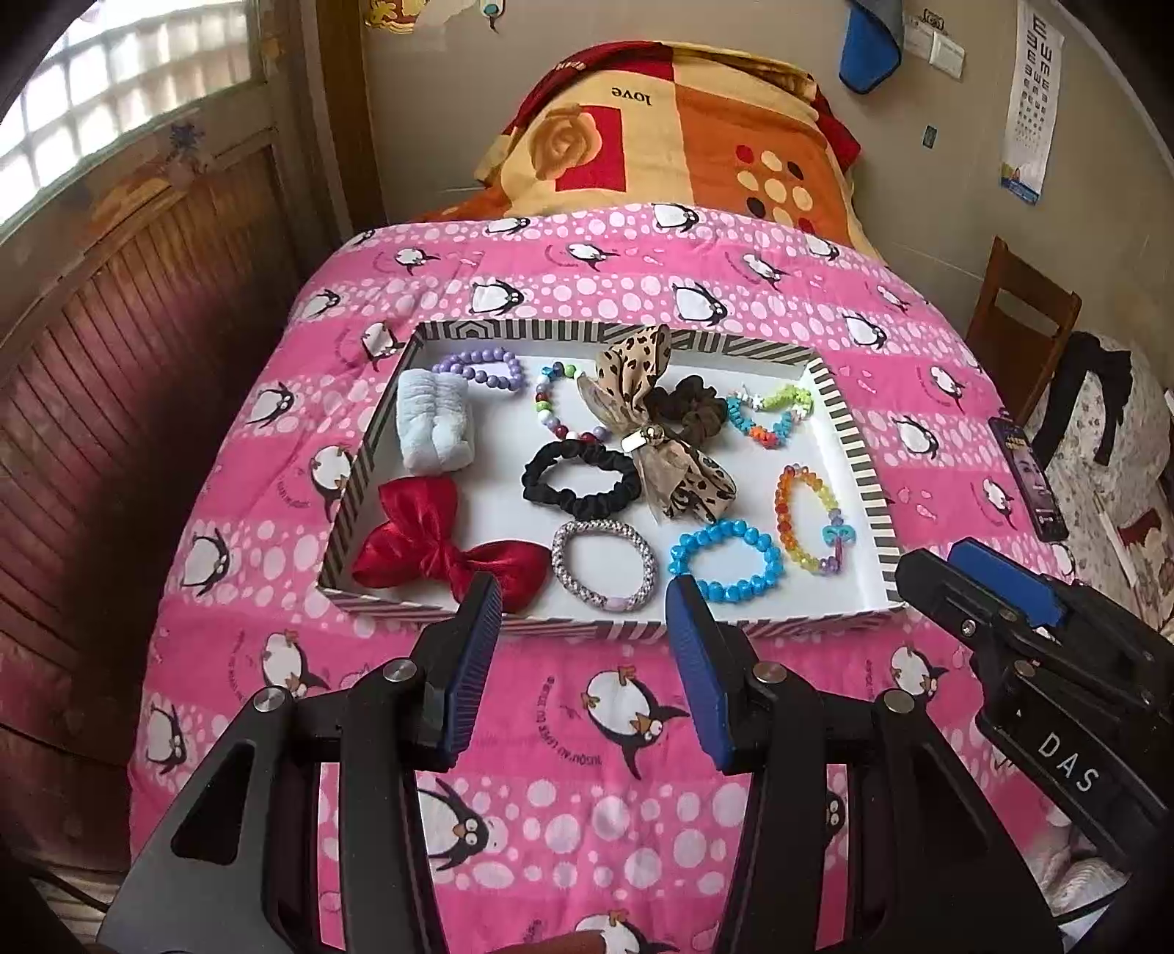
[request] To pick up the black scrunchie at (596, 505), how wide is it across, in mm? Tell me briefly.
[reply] Close to 67mm.
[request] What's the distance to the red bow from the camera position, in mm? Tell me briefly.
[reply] 232mm, roughly.
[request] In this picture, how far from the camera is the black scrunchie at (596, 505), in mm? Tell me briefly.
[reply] About 261mm.
